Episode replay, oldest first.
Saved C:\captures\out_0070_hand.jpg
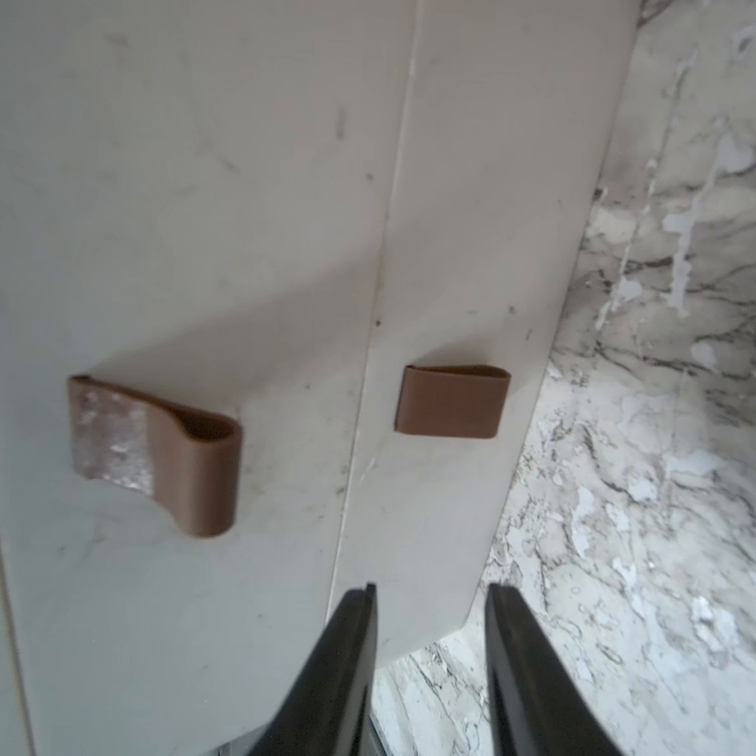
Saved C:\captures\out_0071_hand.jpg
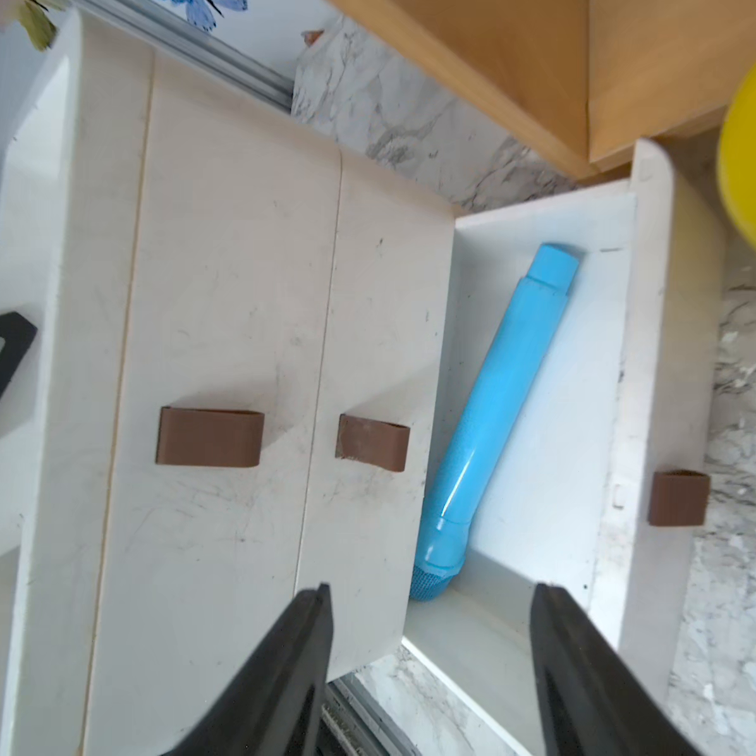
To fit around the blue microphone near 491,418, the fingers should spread 33 millimetres.
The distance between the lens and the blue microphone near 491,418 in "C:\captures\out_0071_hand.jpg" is 275 millimetres.
